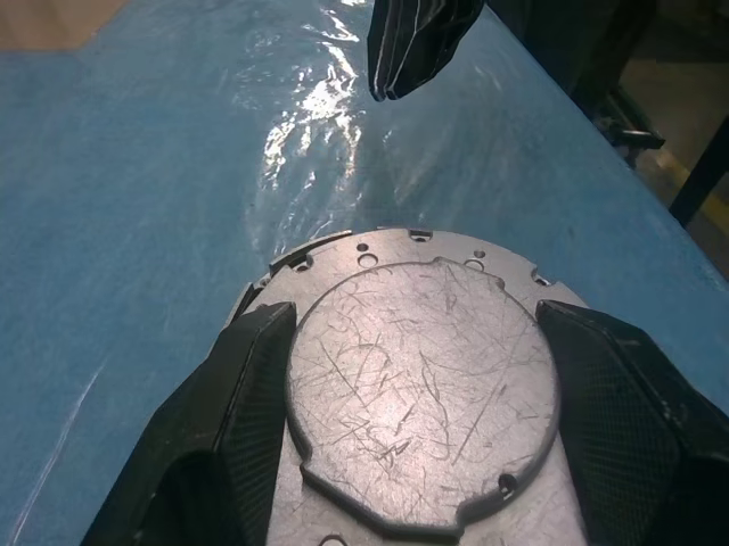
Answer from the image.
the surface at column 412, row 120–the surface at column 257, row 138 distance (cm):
8.7
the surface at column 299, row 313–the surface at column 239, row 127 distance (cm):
17.3
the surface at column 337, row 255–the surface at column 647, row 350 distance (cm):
7.2
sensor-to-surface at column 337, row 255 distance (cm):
11.7
